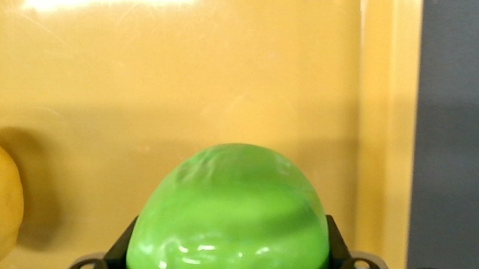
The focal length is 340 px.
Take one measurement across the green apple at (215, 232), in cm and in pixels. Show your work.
Real size ≈ 6.9 cm
Opposite edges: (133, 232), (326, 232)
Size in pixels = 326 - 133 = 193 px
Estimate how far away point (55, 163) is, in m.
0.23
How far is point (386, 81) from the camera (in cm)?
18.2
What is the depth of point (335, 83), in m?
0.21
